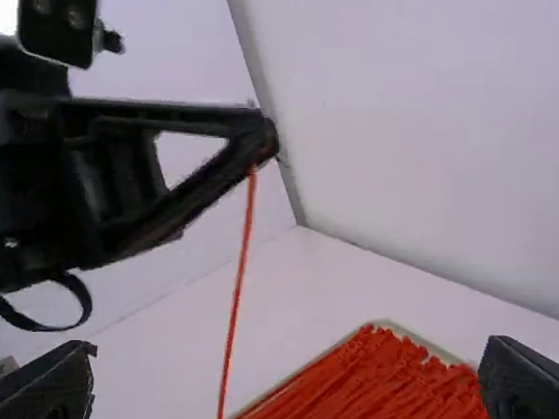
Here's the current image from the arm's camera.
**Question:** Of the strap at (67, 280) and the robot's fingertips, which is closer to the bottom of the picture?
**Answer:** the robot's fingertips

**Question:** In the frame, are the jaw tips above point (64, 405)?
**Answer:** yes

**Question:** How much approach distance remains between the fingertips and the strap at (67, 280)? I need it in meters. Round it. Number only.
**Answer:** 0.06

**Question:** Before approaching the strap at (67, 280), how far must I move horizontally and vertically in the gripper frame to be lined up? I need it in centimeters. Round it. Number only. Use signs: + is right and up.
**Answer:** [-9, -2]

